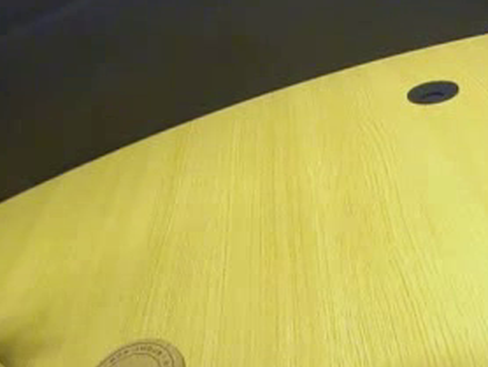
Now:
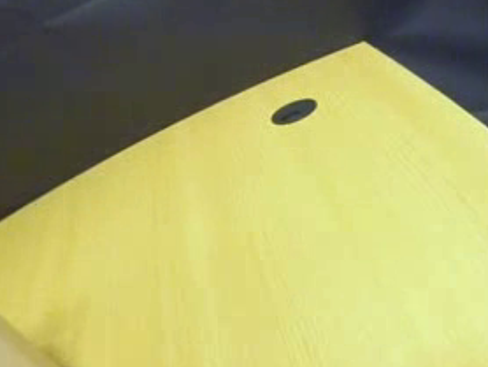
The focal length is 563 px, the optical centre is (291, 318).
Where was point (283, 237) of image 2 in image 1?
[422, 226]
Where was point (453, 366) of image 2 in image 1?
out of view
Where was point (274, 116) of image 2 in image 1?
[410, 94]
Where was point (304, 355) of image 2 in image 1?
[442, 365]
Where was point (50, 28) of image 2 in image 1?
out of view
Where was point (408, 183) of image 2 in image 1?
out of view
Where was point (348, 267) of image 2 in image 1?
out of view
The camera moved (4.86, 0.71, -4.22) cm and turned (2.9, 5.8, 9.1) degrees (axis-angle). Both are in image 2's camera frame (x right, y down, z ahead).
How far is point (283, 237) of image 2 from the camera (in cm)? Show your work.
Same point in image 1: (422, 226)
Lens distortion: too large to triangulate
Estimated depth ≈ 44.0 cm
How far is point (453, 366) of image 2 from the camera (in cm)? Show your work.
Same point in image 1: out of view, so can't triangulate
Estimated depth ≈ 29.8 cm
